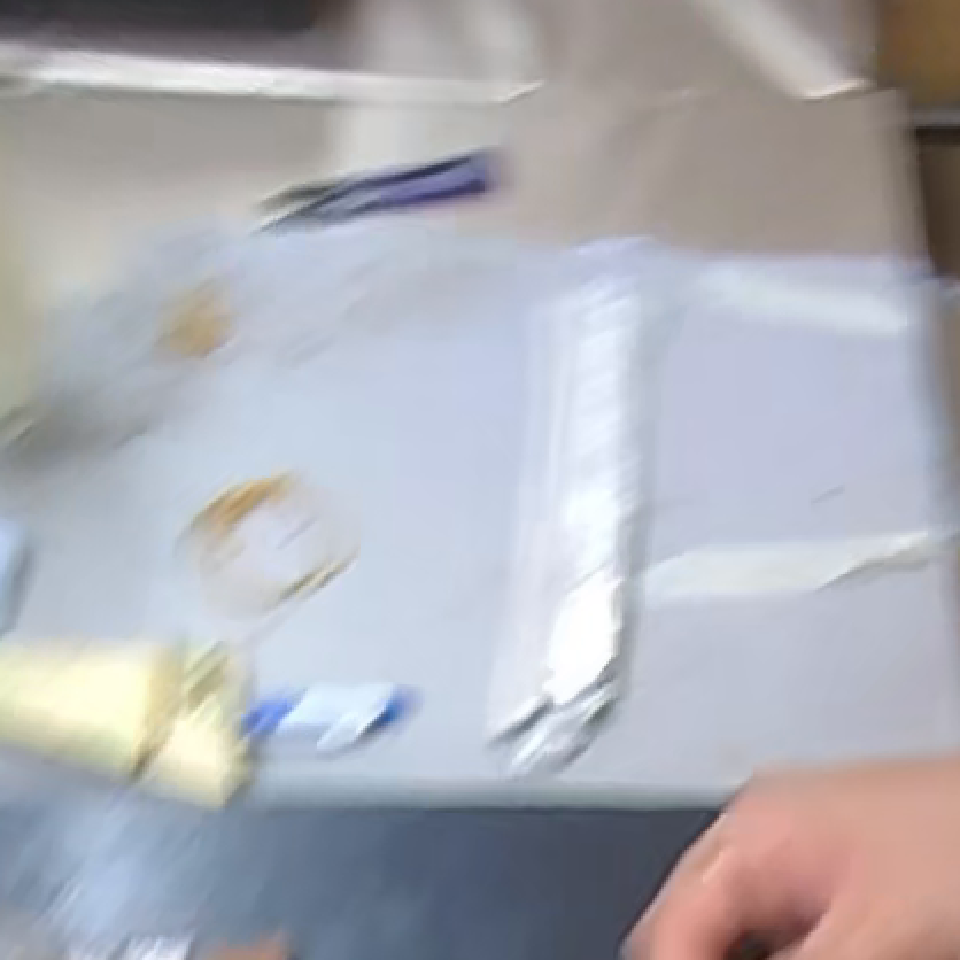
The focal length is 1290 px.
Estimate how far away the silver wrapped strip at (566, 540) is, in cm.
47.2
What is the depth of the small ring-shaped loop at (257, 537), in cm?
47.0
